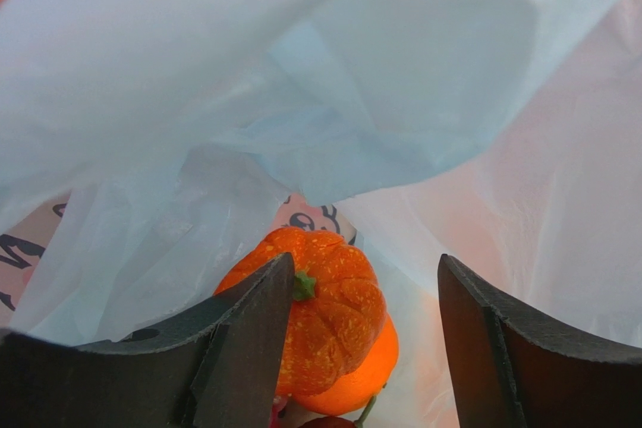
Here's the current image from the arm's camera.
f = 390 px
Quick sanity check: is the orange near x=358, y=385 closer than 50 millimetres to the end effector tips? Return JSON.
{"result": false}
